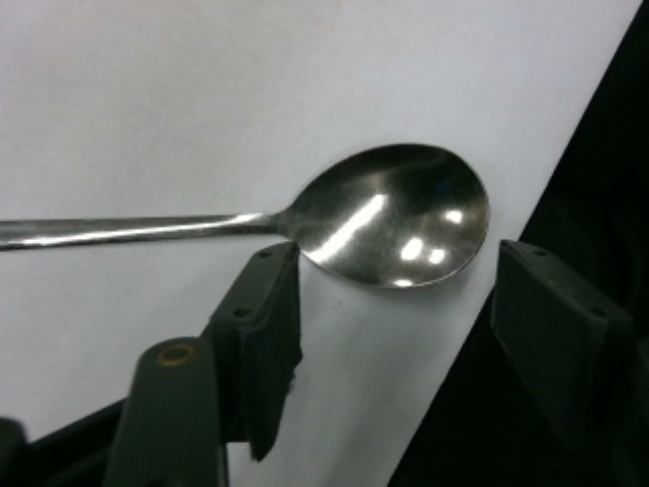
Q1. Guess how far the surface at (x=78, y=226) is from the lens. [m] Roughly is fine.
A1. around 0.12 m

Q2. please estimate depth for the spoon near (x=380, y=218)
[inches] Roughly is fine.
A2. around 5 in

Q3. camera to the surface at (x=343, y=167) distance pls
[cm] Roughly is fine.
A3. around 12 cm

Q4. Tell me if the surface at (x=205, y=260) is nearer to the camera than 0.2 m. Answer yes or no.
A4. yes

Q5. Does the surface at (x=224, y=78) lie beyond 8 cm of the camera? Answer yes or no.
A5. yes

